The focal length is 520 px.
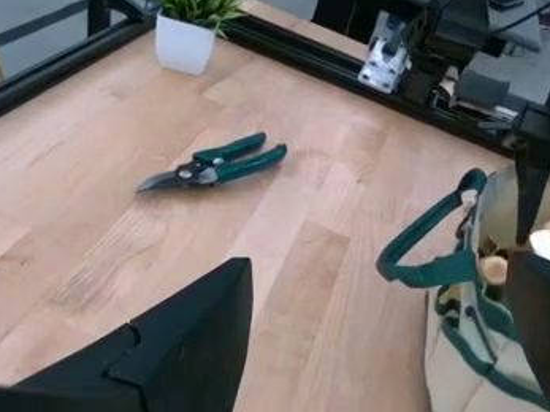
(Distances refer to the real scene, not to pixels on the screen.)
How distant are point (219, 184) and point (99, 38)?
26.9 centimetres

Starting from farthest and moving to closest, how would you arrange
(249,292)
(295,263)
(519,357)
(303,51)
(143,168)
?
(303,51)
(143,168)
(295,263)
(519,357)
(249,292)

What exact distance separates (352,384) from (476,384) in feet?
0.341

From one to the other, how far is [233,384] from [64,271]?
13.61 inches

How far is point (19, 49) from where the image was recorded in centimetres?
230.8

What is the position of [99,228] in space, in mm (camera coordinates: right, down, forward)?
(-144, 18, 442)

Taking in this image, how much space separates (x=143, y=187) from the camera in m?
0.479

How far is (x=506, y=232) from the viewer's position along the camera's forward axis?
14.66 inches

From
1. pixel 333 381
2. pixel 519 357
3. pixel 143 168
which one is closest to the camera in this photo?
pixel 519 357

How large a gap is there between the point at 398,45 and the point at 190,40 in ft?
1.168

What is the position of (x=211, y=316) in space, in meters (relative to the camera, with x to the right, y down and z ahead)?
(-0.010, 0.017, 0.082)

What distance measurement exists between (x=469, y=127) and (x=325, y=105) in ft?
0.682

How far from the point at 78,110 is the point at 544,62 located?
3.751 meters

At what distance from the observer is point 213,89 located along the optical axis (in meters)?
0.641

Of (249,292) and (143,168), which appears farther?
(143,168)

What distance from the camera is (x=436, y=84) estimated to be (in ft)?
2.281

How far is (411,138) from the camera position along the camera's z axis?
2.188 ft

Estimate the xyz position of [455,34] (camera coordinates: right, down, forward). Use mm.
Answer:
(230, -219, 623)

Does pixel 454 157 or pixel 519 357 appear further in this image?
pixel 454 157

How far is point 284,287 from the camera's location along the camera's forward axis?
43.8 centimetres

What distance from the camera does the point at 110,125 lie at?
541 mm

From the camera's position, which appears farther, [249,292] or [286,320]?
[286,320]

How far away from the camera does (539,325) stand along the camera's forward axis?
3.45 inches
